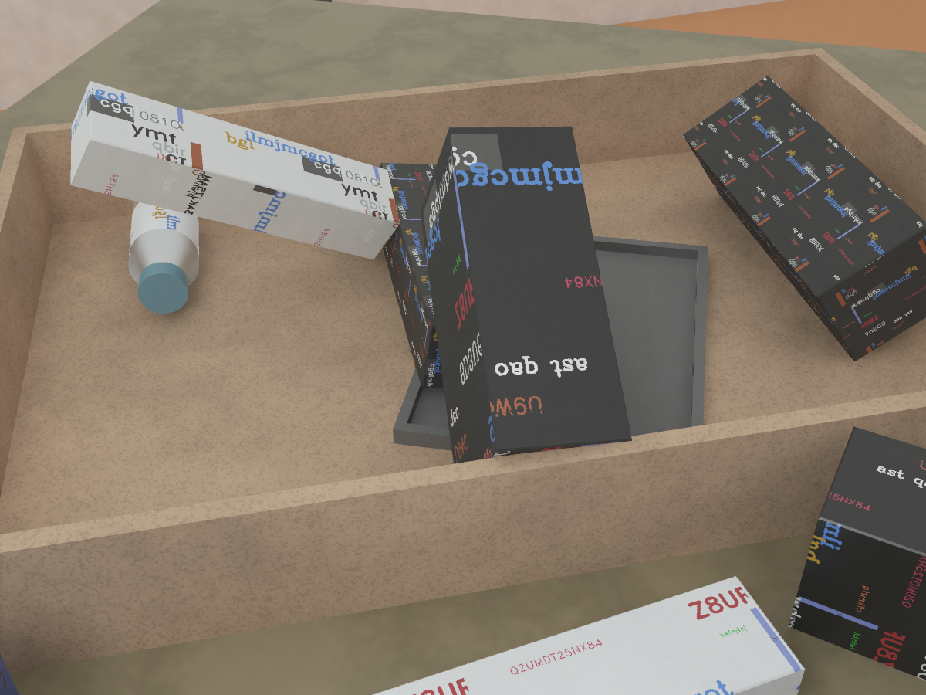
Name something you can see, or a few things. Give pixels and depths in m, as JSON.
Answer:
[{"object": "bottle", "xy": [163, 255], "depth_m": 0.655}]

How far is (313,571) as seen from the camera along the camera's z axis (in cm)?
46.4

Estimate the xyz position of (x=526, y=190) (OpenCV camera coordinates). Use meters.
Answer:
(0.030, -0.075, 0.499)

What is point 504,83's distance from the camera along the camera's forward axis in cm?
77.0

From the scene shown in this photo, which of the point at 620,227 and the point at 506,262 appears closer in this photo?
the point at 506,262

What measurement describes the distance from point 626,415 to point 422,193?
276mm

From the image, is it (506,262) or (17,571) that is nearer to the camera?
(17,571)

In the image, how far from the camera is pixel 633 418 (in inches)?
22.89

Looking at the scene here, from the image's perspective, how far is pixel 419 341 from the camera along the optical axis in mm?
599

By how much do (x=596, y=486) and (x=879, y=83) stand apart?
25.14 inches

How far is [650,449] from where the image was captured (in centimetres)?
46.2

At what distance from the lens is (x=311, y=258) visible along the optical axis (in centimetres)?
72.0

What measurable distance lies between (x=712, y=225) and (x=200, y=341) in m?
0.363

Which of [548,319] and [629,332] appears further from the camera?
[629,332]

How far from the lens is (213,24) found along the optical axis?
42.40 inches

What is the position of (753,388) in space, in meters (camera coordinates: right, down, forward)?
(0.167, 0.024, 0.604)

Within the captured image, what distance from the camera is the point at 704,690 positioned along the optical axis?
15.94 inches

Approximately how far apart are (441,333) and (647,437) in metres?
0.132
